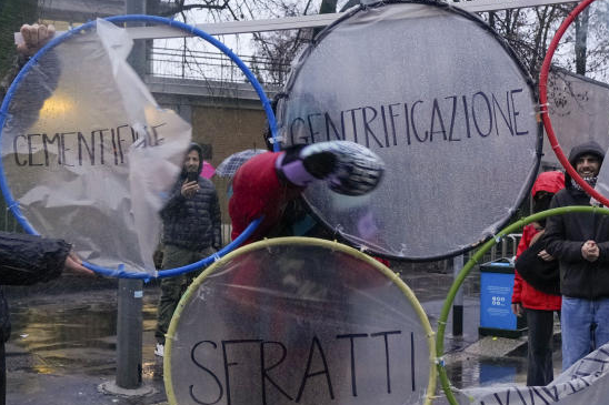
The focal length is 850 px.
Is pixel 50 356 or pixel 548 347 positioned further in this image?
pixel 50 356

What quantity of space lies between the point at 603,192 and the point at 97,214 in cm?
137

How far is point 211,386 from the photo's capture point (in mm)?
2303

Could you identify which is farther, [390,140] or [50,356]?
[50,356]

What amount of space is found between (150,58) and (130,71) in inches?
32.8

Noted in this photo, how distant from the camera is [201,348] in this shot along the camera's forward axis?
7.49 ft

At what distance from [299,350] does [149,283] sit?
10.7 meters

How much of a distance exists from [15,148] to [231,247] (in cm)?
66

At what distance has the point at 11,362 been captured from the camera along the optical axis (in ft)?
23.2

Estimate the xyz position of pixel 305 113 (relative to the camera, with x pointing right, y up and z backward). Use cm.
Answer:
(0, 24, -226)

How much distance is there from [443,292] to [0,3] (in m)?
6.97

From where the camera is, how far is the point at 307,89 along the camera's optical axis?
89.0 inches

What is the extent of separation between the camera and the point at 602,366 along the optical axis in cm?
246

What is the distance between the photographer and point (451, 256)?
2.16 meters

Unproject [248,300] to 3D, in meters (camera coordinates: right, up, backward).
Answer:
(-0.15, -0.26, -2.27)

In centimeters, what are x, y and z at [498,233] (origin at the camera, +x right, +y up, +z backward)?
(50, -8, -216)

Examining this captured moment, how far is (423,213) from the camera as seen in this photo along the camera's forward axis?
2194mm

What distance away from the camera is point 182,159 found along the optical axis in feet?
7.96

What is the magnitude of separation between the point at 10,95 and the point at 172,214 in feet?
1.80

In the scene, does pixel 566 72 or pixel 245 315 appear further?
pixel 566 72

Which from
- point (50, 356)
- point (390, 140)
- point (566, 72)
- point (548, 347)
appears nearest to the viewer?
point (390, 140)

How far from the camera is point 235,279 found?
2244mm

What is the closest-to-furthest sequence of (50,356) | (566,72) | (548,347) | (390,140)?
(390,140)
(566,72)
(548,347)
(50,356)
